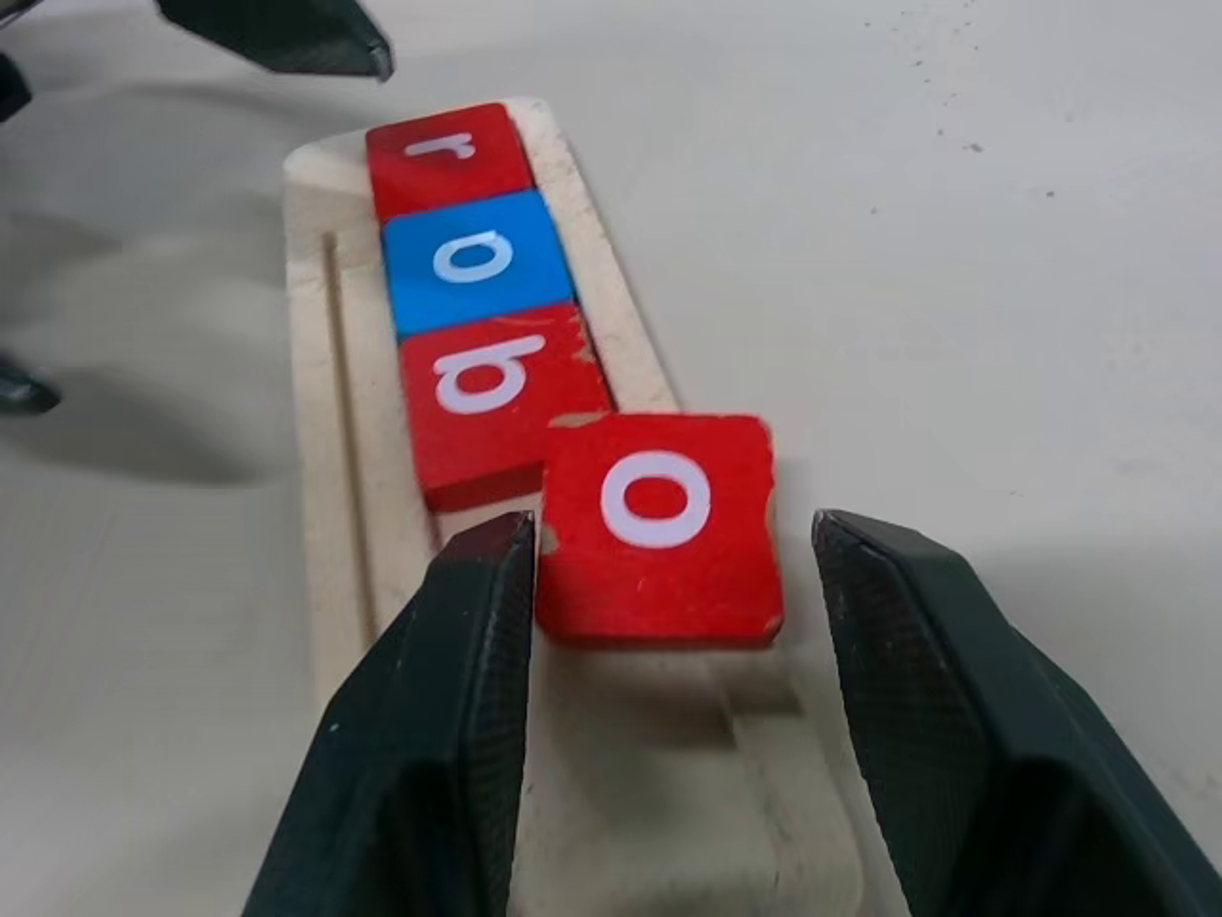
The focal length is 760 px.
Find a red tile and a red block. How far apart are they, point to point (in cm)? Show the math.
Red tile: at (451, 157), depth: about 15.3 cm
Red block: at (659, 554), depth: about 9.8 cm
Offset in the image plane: about 8.3 cm
Depth offset = 15.3 - 9.8 = 5.5 cm
Distance = sqrt(offset in the image plane^2 + depth offset^2) = sqrt(8.3^2 + 5.5^2) = 10.0 cm
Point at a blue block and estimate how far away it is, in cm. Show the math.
Pixel: (468, 262)
Opposite edges: (389, 279), (558, 242)
Size in pixels = sqrt((558 - 389)^2 + (279 - 242)^2) = 173 px
Physical size: about 3.1 cm
Depth = focal length * physical size / size in pixels = 760 * 3.1 / 173 = 13.6 cm
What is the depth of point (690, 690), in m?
0.10
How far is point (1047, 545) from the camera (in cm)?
10.4
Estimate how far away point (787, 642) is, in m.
0.10
